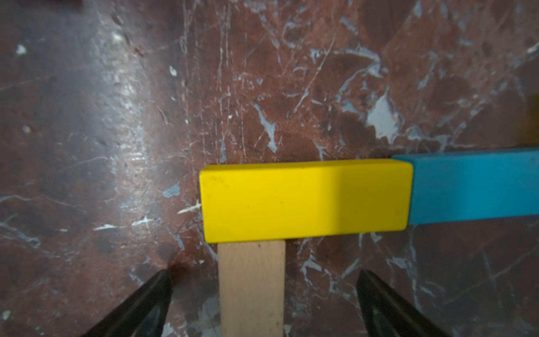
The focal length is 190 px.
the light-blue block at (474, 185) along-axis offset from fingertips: 1.2 cm.
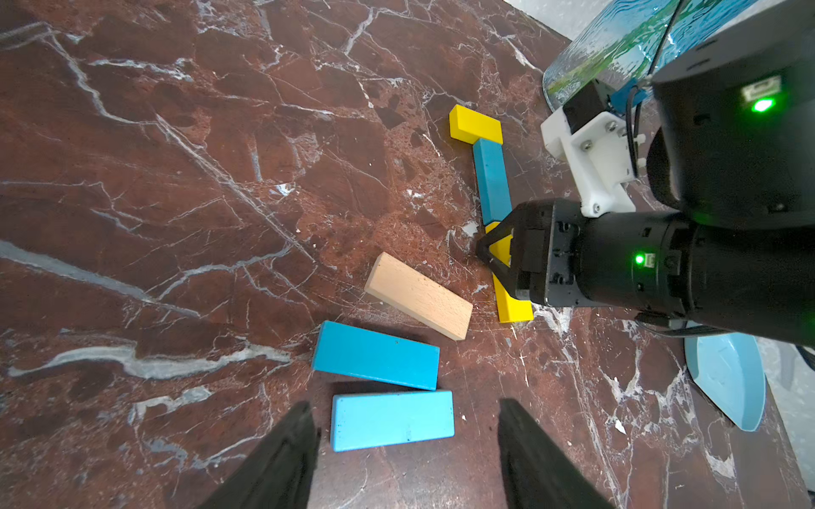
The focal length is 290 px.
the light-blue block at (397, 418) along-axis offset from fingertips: 6.3 cm.
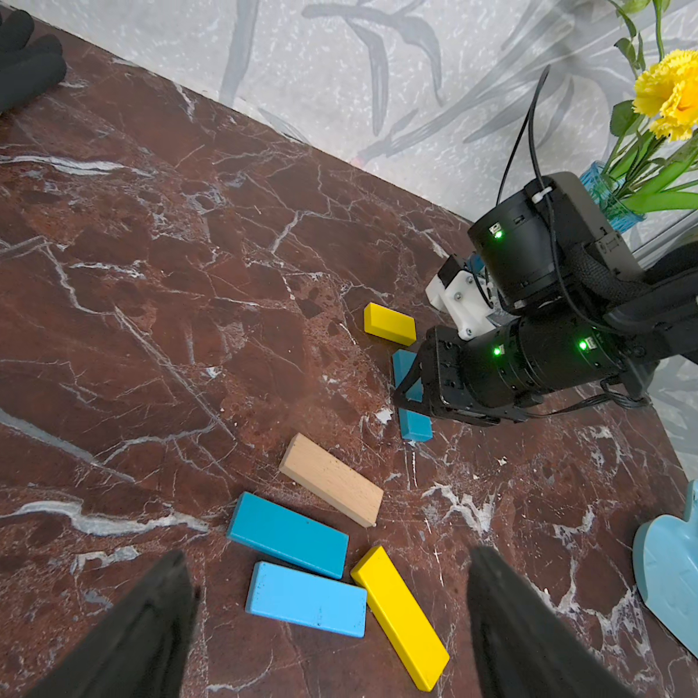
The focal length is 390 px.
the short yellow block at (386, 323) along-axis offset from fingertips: 33.9 cm.
